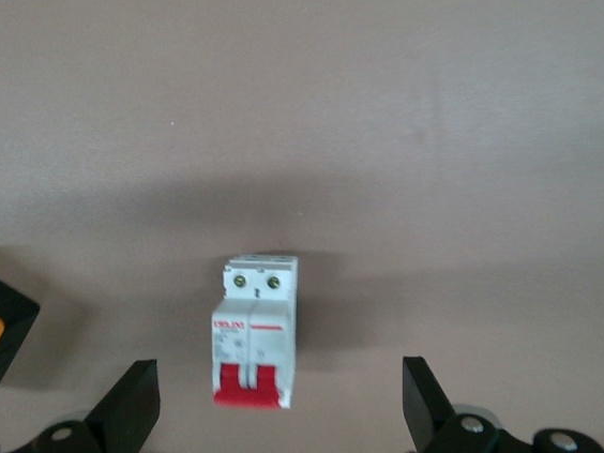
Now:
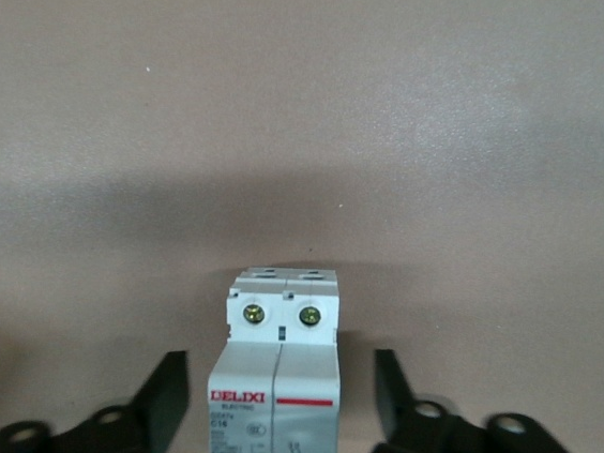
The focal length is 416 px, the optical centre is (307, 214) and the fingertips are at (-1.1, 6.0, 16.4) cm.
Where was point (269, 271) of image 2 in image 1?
[252, 256]
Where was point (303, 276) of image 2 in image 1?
[273, 259]
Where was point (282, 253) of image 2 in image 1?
[261, 245]
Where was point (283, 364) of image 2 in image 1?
[256, 309]
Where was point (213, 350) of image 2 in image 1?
[214, 305]
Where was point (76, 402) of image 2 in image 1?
[124, 345]
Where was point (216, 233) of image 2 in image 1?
[218, 232]
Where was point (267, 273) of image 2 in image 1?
[251, 258]
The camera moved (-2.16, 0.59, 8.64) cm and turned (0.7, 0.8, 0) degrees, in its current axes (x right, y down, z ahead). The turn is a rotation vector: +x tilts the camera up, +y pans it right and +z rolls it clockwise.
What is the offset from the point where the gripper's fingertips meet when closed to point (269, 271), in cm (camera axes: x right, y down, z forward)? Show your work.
Match in image 1: (252, 256)
Lens distortion: small
Corrected for the turn = (252, 256) rotated by (-0.7, -0.8, 0) degrees = (246, 261)
Disparity in x = 246 - 269 = -23 px
Pixels from centre = 246 - 307 = -61 px
Depth = (focal length · move right - pixels from centre · move ahead) / disparity = (416 · (-2.16) - (-61) · 8.64) / (-23) = (-898.56 - (-527.04)) / (-23) = -371.52 / (-23) = 16.2 cm
Right of the camera = (x - centre x) · depth / focal length = (269 - 307) · 16.2 / 416 = -1.5 cm
Down from the camera = (y - centre y) · depth / focal length = (271 - 214) · 16.2 / 416 = 2.2 cm
Offset = (right, down, depth) - fingertips = (-1.5, 2.2, 16.2) - (-1.1, 6.0, 16.4) = (-0.4, -3.8, -0.2) cm
Between the fingers? no
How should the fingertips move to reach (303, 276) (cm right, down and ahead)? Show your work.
Match in image 1: (273, 259)
Lens distortion: small
Corrected for the turn = (273, 259) rotated by (-0.7, -0.8, 0) degrees = (267, 264)
Disparity in x = 267 - 303 = -36 px
Pixels from centre = 267 - 307 = -40 px
Depth = (focal length · move right - pixels from centre · move ahead) / disparity = (416 · (-2.16) - (-40) · 8.64) / (-36) = (-898.56 - (-345.6)) / (-36) = -552.96 / (-36) = 15.4 cm
Right of the camera = (x - centre x) · depth / focal length = (303 - 307) · 15.4 / 416 = -0.1 cm
Down from the camera = (y - centre y) · depth / focal length = (276 - 214) · 15.4 / 416 = 2.3 cm
Offset = (right, down, depth) - fingertips = (-0.1, 2.3, 15.4) - (-1.1, 6.0, 16.4) = (1.0, -3.7, -1.0) cm
Between the fingers? no
